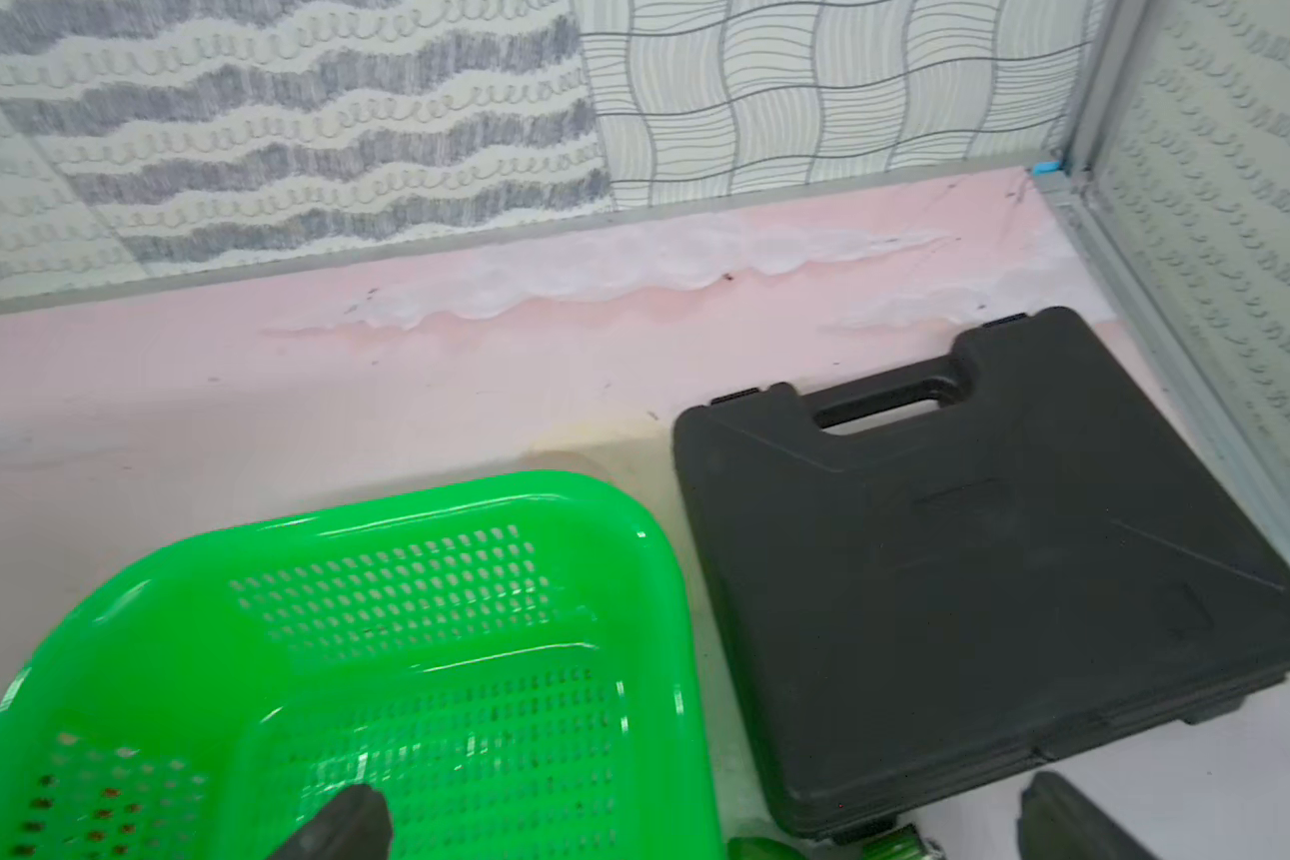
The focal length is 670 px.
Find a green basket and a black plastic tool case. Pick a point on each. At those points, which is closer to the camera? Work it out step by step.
Green basket: at (440, 645), depth: about 33.8 cm
Black plastic tool case: at (999, 586), depth: about 27.8 cm
Comparison: 27.8 < 33.8
Closer to the camera: black plastic tool case
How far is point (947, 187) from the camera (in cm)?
53.6
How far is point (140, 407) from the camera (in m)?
0.484
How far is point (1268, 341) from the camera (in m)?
0.424
